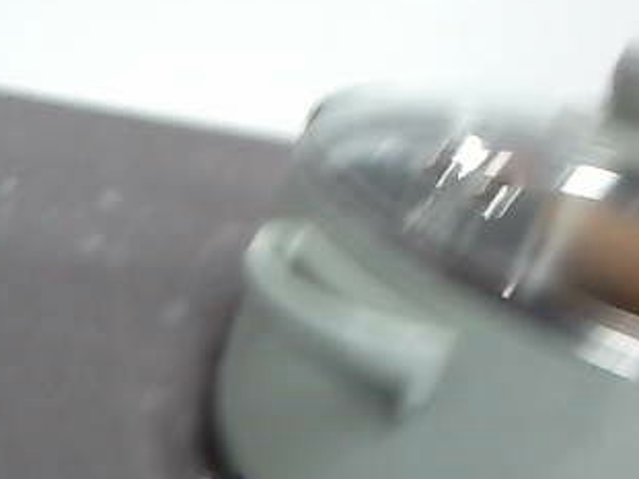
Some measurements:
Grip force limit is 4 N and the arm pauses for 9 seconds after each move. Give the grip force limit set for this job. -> The grip force limit is 4 N.
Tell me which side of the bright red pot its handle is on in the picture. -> The pot is pale grey-green rather than bright red, and its visible handle is on the left side.
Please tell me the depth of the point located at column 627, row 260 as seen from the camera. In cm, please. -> 40.1
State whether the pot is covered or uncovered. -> The pot is covered by a clear lid.
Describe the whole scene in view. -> A pale grey-green container with a side handle sits on a dark purplish-grey surface, topped by a shiny, see-through cover. Behind the dark surface is a bright white area, and an orange-brown shape shows at the right edge. The picture is blurry.
